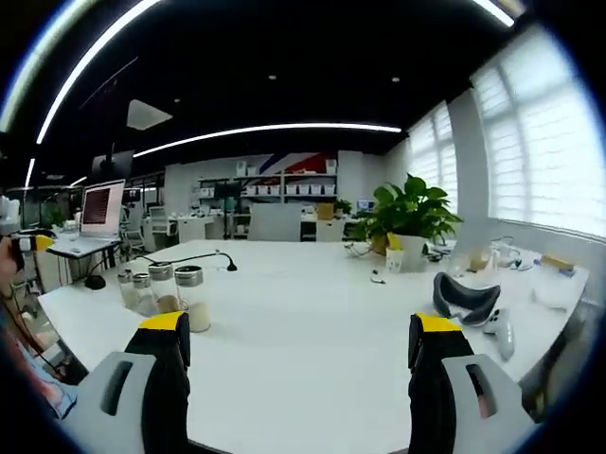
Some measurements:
What's the z-distance of the spot at (346, 226) from the camera?

3235 millimetres.

distance from camera to the spot at (146, 252)?

3033 millimetres.

Taking 870 millimetres as the threshold, is the spot at (377, 282) beyond it from the camera?

No.

Looking at this photo, what's the depth of the spot at (298, 253)?

970 millimetres.

